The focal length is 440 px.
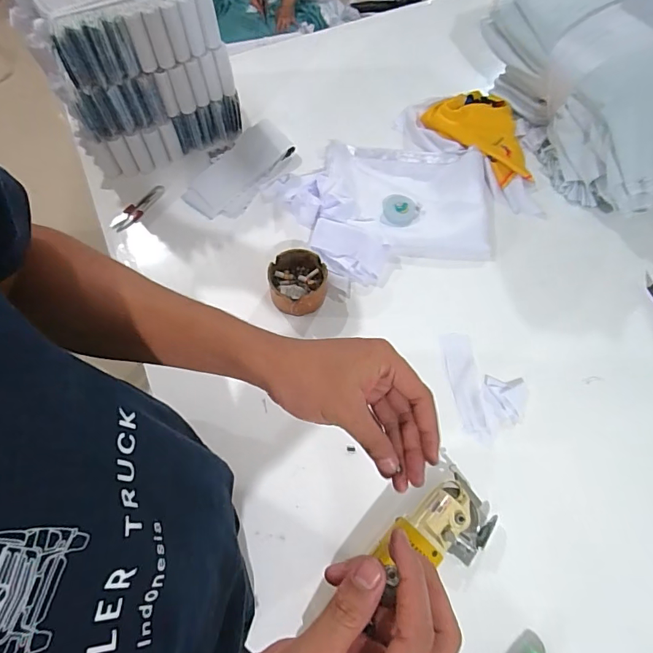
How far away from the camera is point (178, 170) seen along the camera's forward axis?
2.478 ft

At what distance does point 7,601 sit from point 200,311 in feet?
0.72

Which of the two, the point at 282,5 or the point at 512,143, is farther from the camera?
the point at 282,5

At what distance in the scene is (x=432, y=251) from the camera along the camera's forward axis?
68.3 cm

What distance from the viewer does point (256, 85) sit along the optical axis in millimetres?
880

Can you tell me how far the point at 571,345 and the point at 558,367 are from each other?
0.133ft

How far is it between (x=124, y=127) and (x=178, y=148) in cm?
9.1

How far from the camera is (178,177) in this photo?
750mm

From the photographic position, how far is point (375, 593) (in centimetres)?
24.2

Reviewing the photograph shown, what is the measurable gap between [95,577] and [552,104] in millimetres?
830

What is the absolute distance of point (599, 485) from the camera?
0.55 meters

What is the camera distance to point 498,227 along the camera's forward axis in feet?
2.27

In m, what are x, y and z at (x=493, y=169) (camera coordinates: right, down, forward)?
(0.275, -0.258, 0.720)

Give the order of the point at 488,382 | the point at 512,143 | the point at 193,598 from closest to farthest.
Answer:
1. the point at 193,598
2. the point at 488,382
3. the point at 512,143

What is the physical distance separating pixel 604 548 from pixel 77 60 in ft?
2.97

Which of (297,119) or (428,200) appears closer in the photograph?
(428,200)

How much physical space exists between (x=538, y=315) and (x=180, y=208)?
58.0cm

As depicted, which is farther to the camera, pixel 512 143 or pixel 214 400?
pixel 512 143

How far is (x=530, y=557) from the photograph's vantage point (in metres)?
0.51

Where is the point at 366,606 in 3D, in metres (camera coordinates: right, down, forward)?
(0.021, 0.152, 0.238)

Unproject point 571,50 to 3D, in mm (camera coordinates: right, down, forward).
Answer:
(352, -397, 631)

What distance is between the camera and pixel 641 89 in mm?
584

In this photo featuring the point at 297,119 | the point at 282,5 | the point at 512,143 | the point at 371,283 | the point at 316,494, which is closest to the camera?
the point at 316,494
